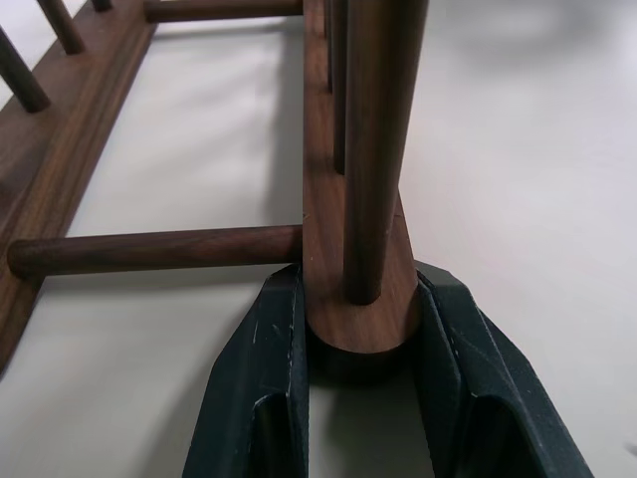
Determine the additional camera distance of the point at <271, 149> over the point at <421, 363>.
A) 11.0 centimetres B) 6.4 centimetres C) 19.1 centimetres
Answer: B
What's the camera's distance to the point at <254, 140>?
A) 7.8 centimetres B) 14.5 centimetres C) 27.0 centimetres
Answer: B
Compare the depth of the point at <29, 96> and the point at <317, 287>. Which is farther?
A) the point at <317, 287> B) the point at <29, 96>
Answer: B
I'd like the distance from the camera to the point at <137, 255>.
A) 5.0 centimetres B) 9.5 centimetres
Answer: B
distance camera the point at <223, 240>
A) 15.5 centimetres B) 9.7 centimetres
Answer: B
